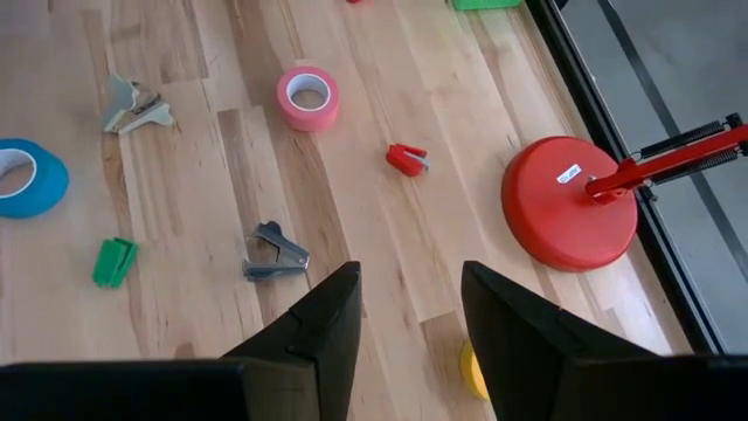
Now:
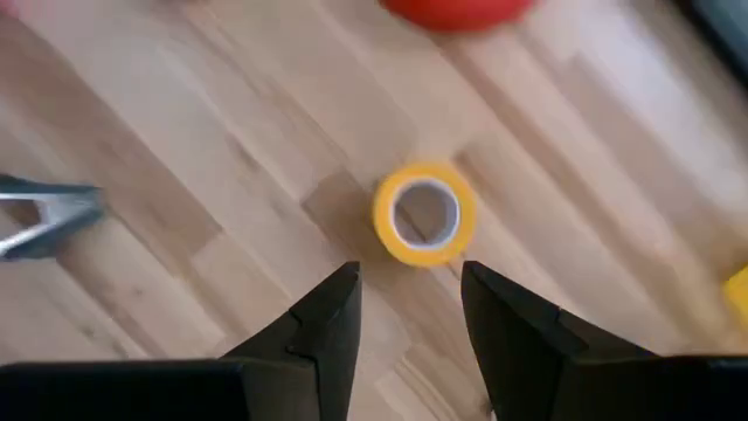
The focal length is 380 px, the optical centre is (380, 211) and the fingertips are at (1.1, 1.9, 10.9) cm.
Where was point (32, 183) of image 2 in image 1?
[284, 238]
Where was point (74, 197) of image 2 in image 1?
[299, 257]
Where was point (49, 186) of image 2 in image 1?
[291, 245]
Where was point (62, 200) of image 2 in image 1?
[293, 256]
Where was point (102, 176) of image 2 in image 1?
[312, 249]
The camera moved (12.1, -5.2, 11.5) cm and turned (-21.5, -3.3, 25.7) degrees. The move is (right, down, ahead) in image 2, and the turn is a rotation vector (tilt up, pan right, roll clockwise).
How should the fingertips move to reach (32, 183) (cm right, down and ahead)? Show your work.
Same point in image 1: (284, 238)
Lens distortion: small
Without the rotation = (284, 238) rotated by (21.5, 3.3, -25.7) degrees = (294, 133)
Shift in x = 294 - 32 = 262 px
Pixels from centre = 294 - 380 = -86 px
Depth = (focal length * move right - pixels from centre * move ahead) / shift = (380 * 12.1 - (-86) * 11.5) / 262 = (4598 - (-989)) / 262 = 5587 / 262 = 21.3 cm
Right of the camera: about -19.9 cm
Down from the camera: about -1.6 cm
Offset = (right, down, depth) - fingertips = (-19.9, -1.6, 21.3) - (1.1, 1.9, 10.9) = (-21.0, -3.5, 10.4) cm
If I closed now, would that point be between the fingertips? no
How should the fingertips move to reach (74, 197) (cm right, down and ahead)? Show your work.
Same point in image 1: (299, 257)
Lens distortion: small
Without the rotation = (299, 257) rotated by (21.5, 3.3, -25.7) degrees = (317, 144)
Shift in x = 317 - 74 = 243 px
Pixels from centre = 317 - 380 = -63 px
Depth = (focal length * move right - pixels from centre * move ahead) / shift = (380 * 12.1 - (-63) * 11.5) / 243 = (4598 - (-724.5)) / 243 = 5322.5 / 243 = 21.9 cm
Right of the camera: about -18.0 cm
Down from the camera: about -0.8 cm
Offset = (right, down, depth) - fingertips = (-18.0, -0.8, 21.9) - (1.1, 1.9, 10.9) = (-19.1, -2.7, 11.0) cm
If I closed now, would that point be between the fingertips? no
